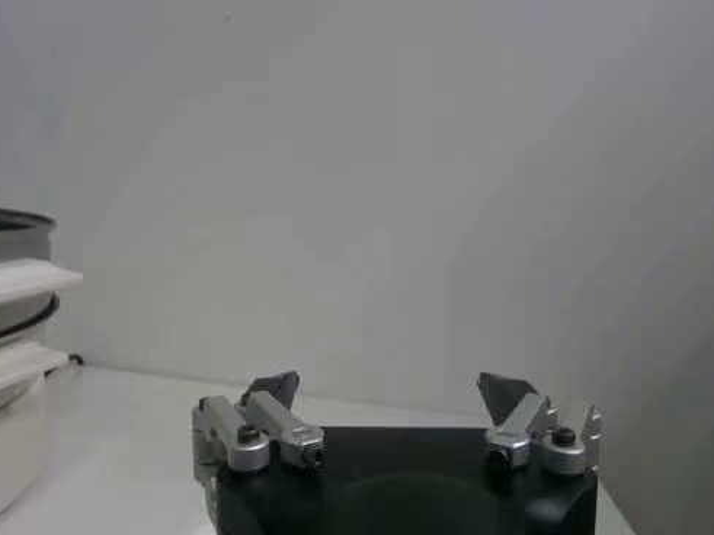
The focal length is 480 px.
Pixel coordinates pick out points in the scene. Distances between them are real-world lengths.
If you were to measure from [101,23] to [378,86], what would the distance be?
362 millimetres

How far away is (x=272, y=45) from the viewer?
579mm

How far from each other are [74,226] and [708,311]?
81.5cm

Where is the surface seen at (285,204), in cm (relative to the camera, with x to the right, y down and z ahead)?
(-8.9, -7.9, 60.1)

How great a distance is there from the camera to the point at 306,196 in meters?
0.60

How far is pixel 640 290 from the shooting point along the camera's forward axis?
56.6 cm

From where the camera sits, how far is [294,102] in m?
0.58

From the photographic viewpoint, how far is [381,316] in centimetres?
60.8

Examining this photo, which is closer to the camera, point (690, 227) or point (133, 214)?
point (690, 227)

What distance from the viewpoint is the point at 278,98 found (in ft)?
1.92

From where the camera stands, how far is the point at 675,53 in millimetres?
524

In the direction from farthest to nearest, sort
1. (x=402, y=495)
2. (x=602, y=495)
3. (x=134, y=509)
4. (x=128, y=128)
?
(x=128, y=128) → (x=602, y=495) → (x=134, y=509) → (x=402, y=495)

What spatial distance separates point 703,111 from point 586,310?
0.26 meters

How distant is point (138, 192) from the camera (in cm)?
62.4

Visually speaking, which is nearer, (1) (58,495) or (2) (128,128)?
(1) (58,495)

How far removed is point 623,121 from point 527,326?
10.41 inches

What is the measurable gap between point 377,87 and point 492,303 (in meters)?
0.30

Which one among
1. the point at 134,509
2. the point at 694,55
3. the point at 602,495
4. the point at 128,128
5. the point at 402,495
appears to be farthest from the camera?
the point at 128,128

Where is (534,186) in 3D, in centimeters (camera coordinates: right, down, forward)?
(21.2, -9.6, 56.2)

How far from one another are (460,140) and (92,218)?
48.8cm

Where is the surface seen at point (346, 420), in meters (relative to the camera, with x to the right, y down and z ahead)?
(-0.012, 0.185, 0.573)

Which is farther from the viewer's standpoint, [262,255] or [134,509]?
[262,255]

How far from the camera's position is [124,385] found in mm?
612
